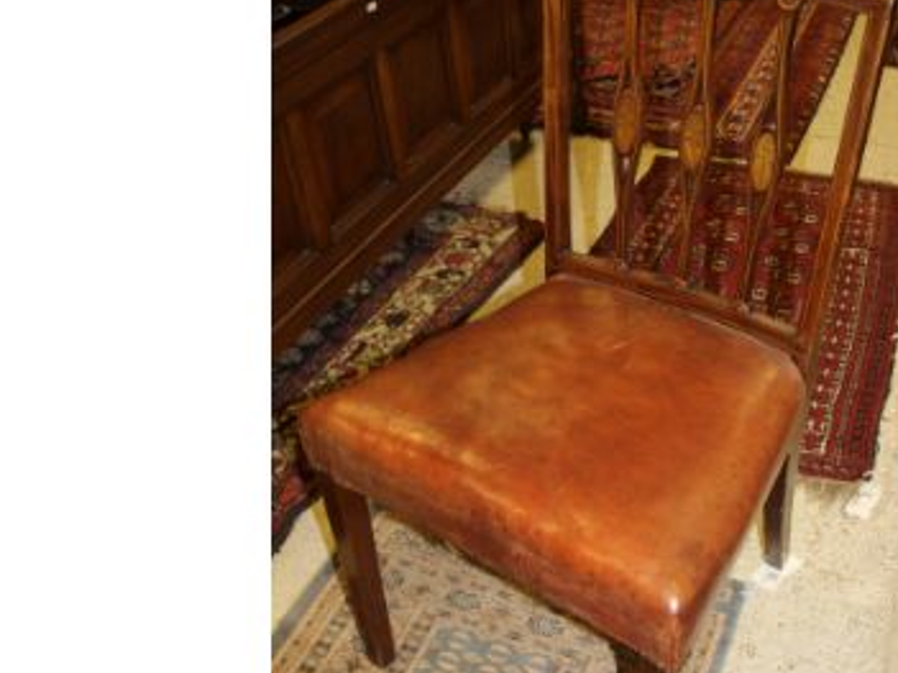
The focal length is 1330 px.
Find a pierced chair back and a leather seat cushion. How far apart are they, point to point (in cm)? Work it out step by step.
Pierced chair back: at (702, 136), depth ≈ 142.2 cm
Leather seat cushion: at (576, 451), depth ≈ 131.3 cm
Gap in the image plane ≈ 35.5 cm
Depth gap = 142.2 - 131.3 = 10.9 cm
Distance = sqrt(gap in the image plane^2 + depth gap^2) = sqrt(35.5^2 + 10.9^2) = 37.1 cm
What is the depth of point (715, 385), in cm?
139.7
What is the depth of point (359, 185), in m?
2.070
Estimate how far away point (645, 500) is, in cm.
127.2
